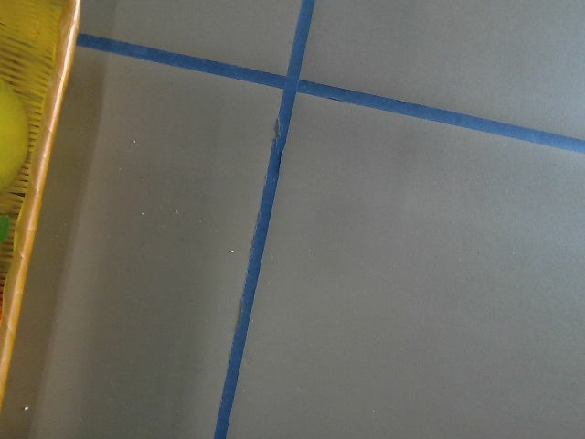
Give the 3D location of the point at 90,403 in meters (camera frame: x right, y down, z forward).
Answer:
(-0.167, 0.152, 0.345)

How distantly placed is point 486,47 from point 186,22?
0.237 meters

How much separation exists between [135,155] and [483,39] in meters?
0.291

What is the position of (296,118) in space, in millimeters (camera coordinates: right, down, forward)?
(2, -79, 336)

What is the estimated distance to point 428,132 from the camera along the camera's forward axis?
1.115 feet

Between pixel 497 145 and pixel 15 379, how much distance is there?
0.435 meters

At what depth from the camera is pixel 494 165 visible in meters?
0.343

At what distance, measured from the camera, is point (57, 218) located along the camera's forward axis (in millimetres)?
334

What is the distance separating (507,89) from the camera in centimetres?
33.9

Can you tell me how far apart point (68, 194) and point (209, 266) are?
0.409 feet

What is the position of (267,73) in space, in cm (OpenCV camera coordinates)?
(-2.1, -11.4, 33.2)

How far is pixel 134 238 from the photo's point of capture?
13.29 inches

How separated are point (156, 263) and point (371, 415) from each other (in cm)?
21.8

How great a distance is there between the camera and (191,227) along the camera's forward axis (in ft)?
1.111

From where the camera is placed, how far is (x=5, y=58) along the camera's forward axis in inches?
12.53

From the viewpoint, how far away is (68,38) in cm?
26.7

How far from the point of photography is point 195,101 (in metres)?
0.332

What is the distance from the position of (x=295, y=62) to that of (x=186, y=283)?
197mm
